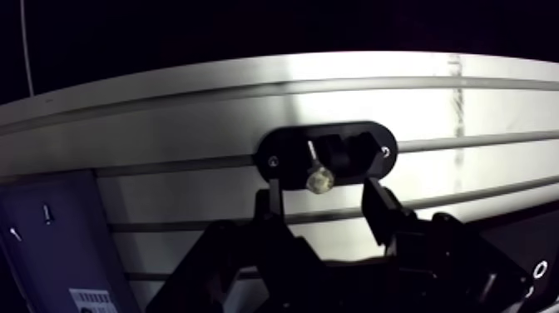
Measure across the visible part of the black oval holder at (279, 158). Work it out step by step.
True size ~ 10.5 cm
Opposite edges: (254, 161), (396, 148)
Apparent size = sqrt((396 - 254)**2 + (161 - 148)**2) = 143 px
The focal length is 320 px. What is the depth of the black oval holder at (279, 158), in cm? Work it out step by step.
Depth = focal length * true size / apparent size = 320 * 10.5 / 143 = 23.5 cm
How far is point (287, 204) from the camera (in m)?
0.242
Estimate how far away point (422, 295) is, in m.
0.077
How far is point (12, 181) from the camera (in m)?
0.238
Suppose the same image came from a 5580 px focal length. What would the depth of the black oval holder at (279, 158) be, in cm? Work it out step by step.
Depth = focal length * true size / apparent size = 5580 * 10.5 / 143 = 409.7 cm
